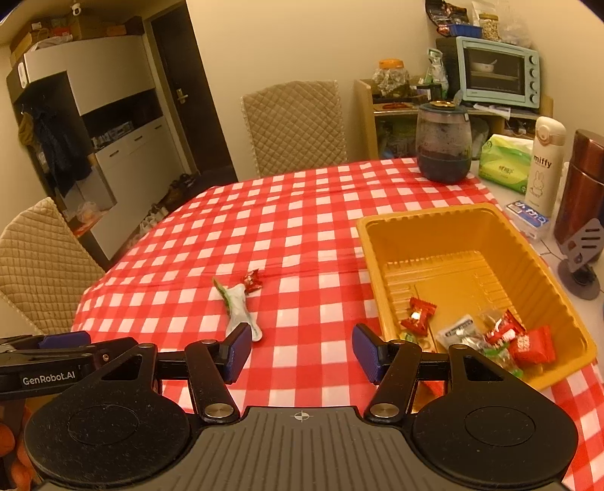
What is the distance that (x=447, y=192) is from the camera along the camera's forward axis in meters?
0.496

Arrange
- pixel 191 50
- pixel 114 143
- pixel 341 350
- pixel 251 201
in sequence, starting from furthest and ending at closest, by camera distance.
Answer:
1. pixel 191 50
2. pixel 114 143
3. pixel 251 201
4. pixel 341 350

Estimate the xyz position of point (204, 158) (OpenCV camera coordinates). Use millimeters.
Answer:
(-1151, -1220, 3076)

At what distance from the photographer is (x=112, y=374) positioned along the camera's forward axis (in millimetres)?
65

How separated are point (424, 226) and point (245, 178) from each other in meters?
1.362

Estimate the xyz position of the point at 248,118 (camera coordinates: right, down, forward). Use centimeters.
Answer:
(-23.2, -62.1, 110.7)

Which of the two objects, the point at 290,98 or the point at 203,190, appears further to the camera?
the point at 203,190

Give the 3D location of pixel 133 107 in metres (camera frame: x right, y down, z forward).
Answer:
(-1.728, -1.578, 2.203)

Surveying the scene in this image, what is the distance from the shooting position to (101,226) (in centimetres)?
180.8

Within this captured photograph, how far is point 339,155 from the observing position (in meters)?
1.196

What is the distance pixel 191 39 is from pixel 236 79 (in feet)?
6.287

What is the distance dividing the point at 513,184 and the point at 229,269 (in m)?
0.596

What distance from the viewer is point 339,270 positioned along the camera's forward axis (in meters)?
0.393

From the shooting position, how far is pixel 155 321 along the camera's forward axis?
0.387 m

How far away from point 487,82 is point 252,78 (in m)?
1.110

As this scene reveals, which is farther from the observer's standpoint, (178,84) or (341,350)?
(178,84)

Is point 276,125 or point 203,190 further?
point 203,190

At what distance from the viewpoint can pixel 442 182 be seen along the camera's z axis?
52.5 cm

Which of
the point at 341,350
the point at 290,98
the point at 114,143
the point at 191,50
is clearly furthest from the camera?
the point at 191,50

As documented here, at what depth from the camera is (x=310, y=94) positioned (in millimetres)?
1056

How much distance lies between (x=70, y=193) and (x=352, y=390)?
2.569m

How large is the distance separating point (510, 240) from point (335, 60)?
123.6 cm

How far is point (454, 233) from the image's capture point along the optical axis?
35.7 cm
